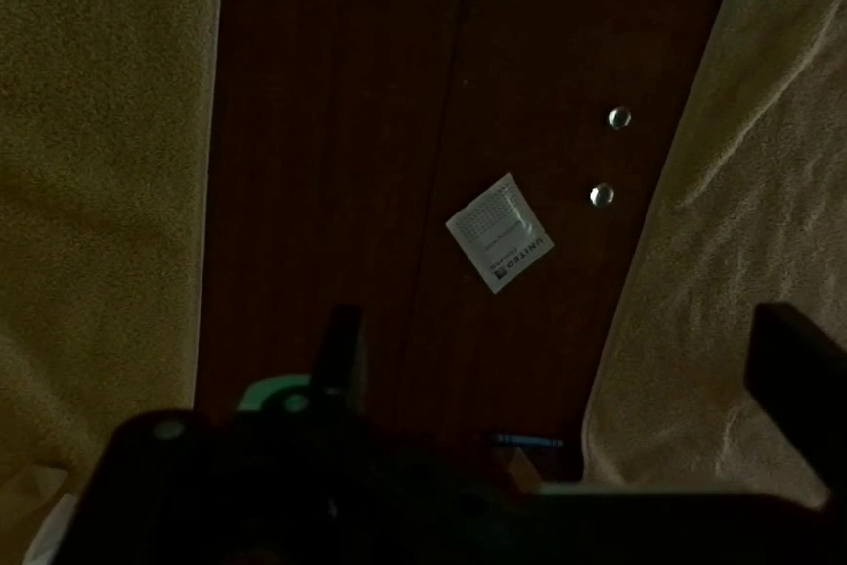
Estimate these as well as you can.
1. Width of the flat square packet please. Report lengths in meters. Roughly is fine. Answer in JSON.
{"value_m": 0.06}
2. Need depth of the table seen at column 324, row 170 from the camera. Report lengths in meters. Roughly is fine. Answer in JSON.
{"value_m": 0.50}
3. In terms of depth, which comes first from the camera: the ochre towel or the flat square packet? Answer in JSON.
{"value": "ochre towel"}
